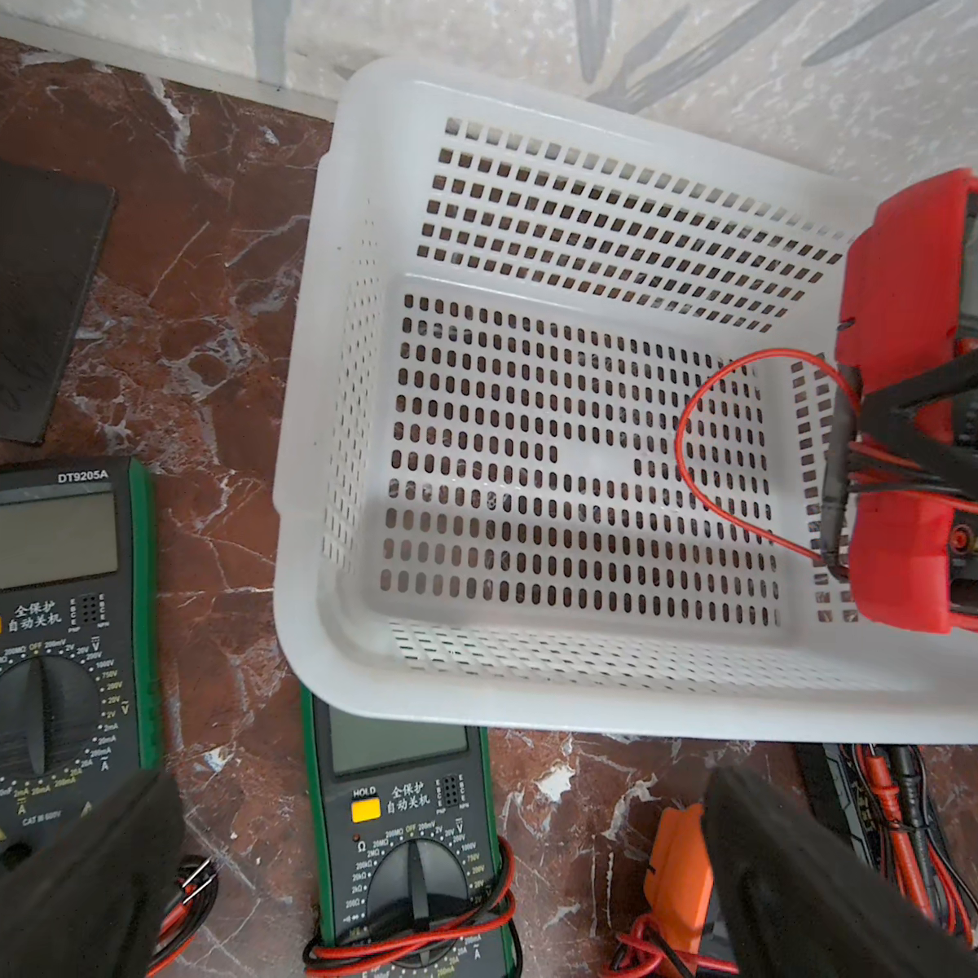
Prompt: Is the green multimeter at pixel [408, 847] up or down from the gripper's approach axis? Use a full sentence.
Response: To aim directly at the green multimeter at pixel [408, 847], the end effector must shift, in its own frame, down.

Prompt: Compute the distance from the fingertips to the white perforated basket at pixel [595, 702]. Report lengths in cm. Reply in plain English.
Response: Distance from the fingertips to the white perforated basket at pixel [595, 702]: 12.0 cm.

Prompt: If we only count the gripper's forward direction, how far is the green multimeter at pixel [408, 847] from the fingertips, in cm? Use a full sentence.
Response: Along the gripper's pointing direction, the green multimeter at pixel [408, 847] lies ahead of the fingertips by 8.4 cm.

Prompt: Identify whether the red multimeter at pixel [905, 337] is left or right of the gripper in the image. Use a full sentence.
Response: The red multimeter at pixel [905, 337] is positioned to the gripper's right.

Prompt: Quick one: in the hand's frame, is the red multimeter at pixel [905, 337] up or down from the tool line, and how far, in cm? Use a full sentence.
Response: In end-effector coordinates, the vertical delta from the gripper's pointing axis to the red multimeter at pixel [905, 337] is 3.6 cm up.

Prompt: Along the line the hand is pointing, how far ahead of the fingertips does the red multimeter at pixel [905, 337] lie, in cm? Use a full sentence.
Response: The gripper's remaining advance to be level with the red multimeter at pixel [905, 337] is 16.8 cm.

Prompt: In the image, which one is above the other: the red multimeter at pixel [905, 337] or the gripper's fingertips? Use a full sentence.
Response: In the image, the red multimeter at pixel [905, 337] is above the gripper's fingertips.

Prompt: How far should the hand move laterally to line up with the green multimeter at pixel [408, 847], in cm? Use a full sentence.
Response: Compared with the fingertips, the green multimeter at pixel [408, 847] sits off to the side by 1.4 cm left.

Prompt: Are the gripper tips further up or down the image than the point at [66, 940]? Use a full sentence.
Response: The gripper tips are further up in the image.

